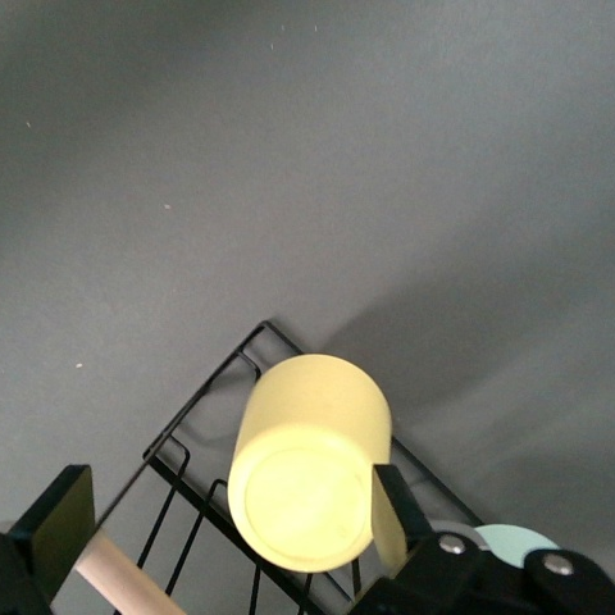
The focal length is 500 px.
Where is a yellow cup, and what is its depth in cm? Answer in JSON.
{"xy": [315, 429], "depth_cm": 17.8}
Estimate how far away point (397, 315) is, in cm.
31.5
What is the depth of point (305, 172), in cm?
31.0
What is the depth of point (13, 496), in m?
0.38
